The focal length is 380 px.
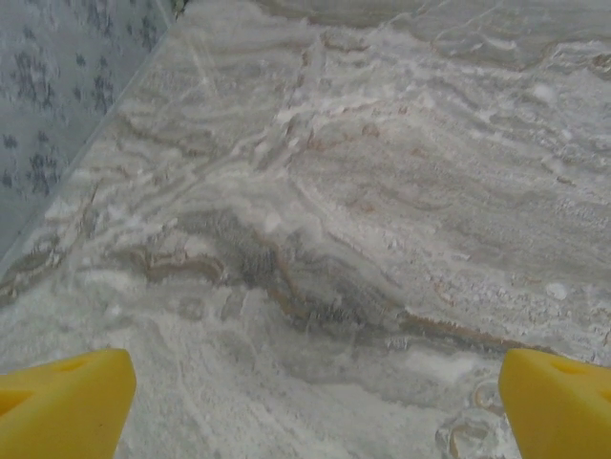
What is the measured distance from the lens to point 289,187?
27.4cm

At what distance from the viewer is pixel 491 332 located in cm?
20.4

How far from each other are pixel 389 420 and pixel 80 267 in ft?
0.73

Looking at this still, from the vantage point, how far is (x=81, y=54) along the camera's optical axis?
381 millimetres

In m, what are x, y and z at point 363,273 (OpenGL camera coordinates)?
(0.033, -0.027, -0.232)

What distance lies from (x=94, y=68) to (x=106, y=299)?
11.27 inches

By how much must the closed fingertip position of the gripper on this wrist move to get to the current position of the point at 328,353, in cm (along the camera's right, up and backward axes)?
(0.9, -3.4, -11.6)

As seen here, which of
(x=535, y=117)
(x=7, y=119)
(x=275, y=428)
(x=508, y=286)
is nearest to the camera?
(x=275, y=428)

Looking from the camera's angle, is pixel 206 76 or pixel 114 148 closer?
pixel 114 148

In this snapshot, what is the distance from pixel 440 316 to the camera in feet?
0.70

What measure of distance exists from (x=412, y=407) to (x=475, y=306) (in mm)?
67

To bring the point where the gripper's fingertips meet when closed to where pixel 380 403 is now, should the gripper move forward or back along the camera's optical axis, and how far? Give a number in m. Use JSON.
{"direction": "forward", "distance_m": 0.099}

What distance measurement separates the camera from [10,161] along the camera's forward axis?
0.33 metres

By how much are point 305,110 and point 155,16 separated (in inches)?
12.21

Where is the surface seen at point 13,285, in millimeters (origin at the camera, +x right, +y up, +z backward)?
(-206, -38, -257)

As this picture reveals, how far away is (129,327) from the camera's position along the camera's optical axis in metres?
0.23

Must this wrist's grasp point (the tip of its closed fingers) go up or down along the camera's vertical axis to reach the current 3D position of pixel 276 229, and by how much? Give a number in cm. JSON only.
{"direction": "up", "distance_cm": 3.5}

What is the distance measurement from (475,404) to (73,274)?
0.862ft

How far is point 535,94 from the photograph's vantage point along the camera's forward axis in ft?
0.97

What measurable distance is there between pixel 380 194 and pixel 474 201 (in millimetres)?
62

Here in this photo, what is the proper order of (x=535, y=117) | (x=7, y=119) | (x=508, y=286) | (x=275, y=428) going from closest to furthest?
1. (x=275, y=428)
2. (x=508, y=286)
3. (x=535, y=117)
4. (x=7, y=119)

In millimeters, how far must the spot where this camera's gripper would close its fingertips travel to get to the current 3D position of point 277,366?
124

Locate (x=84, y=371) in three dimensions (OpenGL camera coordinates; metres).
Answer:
(-0.047, -0.029, -0.077)

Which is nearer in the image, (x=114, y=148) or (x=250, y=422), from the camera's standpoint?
(x=250, y=422)

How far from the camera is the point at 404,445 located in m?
0.18

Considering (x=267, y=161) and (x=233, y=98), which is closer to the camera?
(x=267, y=161)

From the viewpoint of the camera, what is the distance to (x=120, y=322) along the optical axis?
0.23 m
